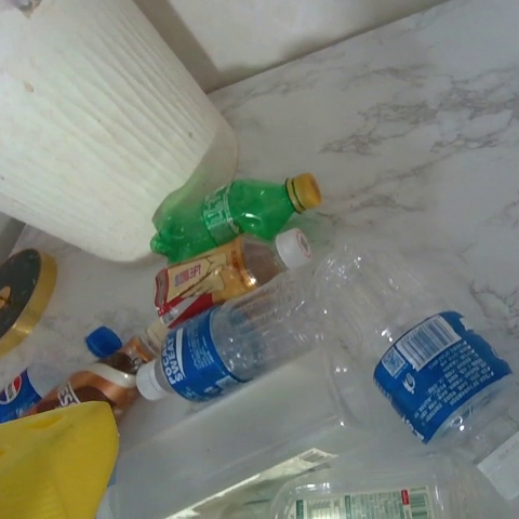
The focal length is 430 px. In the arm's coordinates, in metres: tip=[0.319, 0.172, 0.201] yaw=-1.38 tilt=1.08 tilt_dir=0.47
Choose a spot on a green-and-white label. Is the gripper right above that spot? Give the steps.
Green-and-white label: pixel (403, 503)
Going straight down, the gripper lands at: (465, 487)
Offset right in the image: about -0.026 m
Offset up in the image: about -0.006 m
Image right, in the arm's axes = (cos(yaw), sin(yaw)) = (cos(-1.38), sin(-1.38)) = (0.190, -0.982)
Image up, in the arm's axes = (-sin(yaw), cos(yaw)) = (0.982, 0.190)
Move = offset right * image right + offset up * image up = -0.026 * (0.190, -0.982) + (-0.006) * (0.982, 0.190) = (-0.011, 0.024) m
New position = tip + move = (0.319, 0.172) + (-0.011, 0.024) = (0.308, 0.196) m
Distance to move = sqrt((-0.011)^2 + 0.024^2) = 0.026 m
Lined up (within 0.02 m)? 0.026 >= 0.02, so no
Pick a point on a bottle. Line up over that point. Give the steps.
Bottle: pixel (256, 208)
Going straight down, the gripper lands at: (465, 487)
Offset right in the image: about -0.133 m
Offset up in the image: about 0.214 m
Image right, in the arm's axes = (cos(yaw), sin(yaw)) = (cos(-1.38), sin(-1.38)) = (0.190, -0.982)
Image up, in the arm's axes = (-sin(yaw), cos(yaw)) = (0.982, 0.190)
Move = offset right * image right + offset up * image up = -0.133 * (0.190, -0.982) + 0.214 * (0.982, 0.190) = (0.185, 0.171) m
New position = tip + move = (0.319, 0.172) + (0.185, 0.171) = (0.504, 0.343) m
Distance to move = sqrt(0.185^2 + 0.171^2) = 0.252 m
Lined up already (within 0.02 m)? 0.252 >= 0.02, so no
